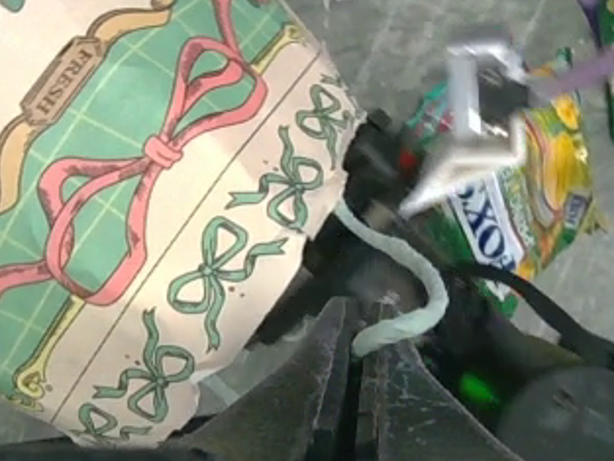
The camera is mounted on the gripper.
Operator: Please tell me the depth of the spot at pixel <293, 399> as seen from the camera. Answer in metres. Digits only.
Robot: 0.093
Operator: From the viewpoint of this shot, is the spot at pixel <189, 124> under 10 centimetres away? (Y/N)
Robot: N
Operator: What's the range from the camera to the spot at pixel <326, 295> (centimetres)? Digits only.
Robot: 28.8
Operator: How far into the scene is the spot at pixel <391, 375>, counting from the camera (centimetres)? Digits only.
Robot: 10.0
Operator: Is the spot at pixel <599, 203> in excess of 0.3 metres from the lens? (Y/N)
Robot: Y
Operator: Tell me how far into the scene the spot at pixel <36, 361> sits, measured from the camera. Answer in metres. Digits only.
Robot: 0.220
